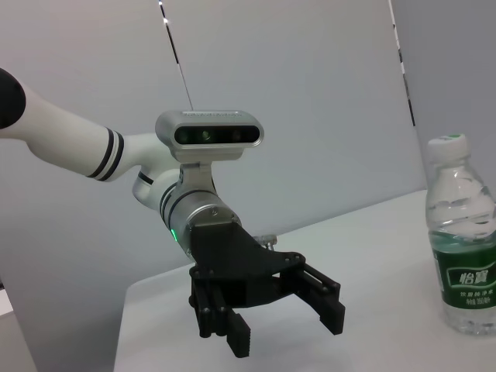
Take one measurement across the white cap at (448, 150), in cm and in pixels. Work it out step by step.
Actual size ≈ 2.3 cm
Edges: (445, 136), (451, 161)
Size in pixels = √((451 − 445)² + (161 − 136)²) = 26 px
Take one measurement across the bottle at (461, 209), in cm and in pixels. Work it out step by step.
Actual size ≈ 18.0 cm
Edges: (461, 134), (461, 331)
Size in pixels = 331 − 134 = 197 px
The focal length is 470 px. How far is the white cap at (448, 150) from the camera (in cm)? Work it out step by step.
Depth = focal length × actual size / size in pixels = 470 × 2.3 / 26 = 41.6 cm
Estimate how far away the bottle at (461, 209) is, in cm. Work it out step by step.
Depth = focal length × actual size / size in pixels = 470 × 18.0 / 197 = 42.9 cm
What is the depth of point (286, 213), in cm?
89.4
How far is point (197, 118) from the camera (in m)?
0.39
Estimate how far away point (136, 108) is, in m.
0.81
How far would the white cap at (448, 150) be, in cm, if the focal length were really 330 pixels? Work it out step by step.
Depth = focal length × actual size / size in pixels = 330 × 2.3 / 26 = 29.2 cm
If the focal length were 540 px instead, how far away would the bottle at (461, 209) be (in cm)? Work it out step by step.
Depth = focal length × actual size / size in pixels = 540 × 18.0 / 197 = 49.3 cm
